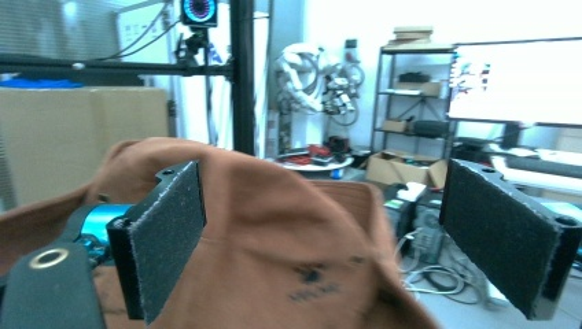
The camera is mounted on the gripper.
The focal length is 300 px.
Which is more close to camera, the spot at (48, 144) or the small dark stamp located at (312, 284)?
The small dark stamp located at (312, 284).

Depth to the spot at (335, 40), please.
Roughly 3.40 meters.

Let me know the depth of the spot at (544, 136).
Roughly 2.22 meters.

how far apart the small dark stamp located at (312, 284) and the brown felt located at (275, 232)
Roughly 0.04 meters.

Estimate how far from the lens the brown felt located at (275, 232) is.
Roughly 0.20 meters.

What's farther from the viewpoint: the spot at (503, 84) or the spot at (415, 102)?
The spot at (415, 102).

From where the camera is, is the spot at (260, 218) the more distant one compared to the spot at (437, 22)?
No.

